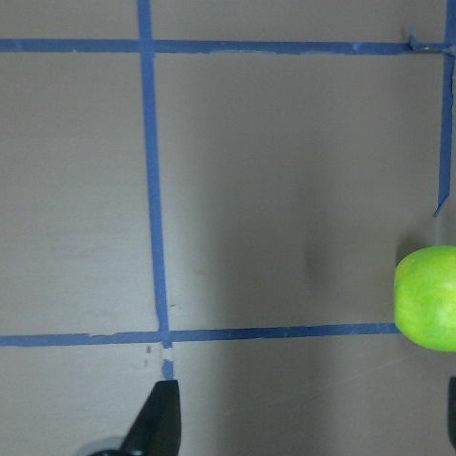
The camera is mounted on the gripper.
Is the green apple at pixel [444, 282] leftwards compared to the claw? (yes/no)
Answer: No.
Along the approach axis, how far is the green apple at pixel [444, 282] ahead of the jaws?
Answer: 16.2 cm.
